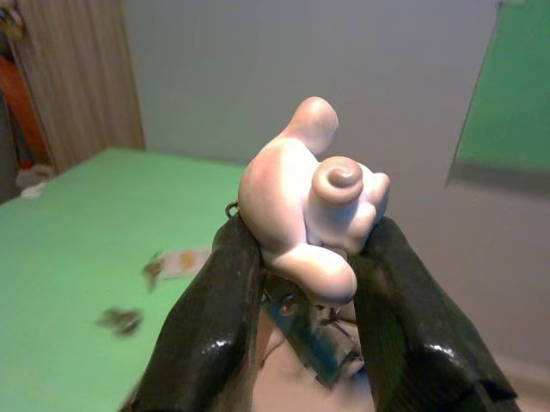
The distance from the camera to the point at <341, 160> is 7.7 cm.
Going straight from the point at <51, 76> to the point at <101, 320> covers 80.2 cm.
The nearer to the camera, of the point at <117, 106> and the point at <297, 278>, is the point at <297, 278>.
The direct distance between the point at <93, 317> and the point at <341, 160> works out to 40.2 cm.
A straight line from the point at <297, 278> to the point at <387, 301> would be 1.9 cm long.
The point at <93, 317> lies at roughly 38.6 cm from the camera.
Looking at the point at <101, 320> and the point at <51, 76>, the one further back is the point at <51, 76>.
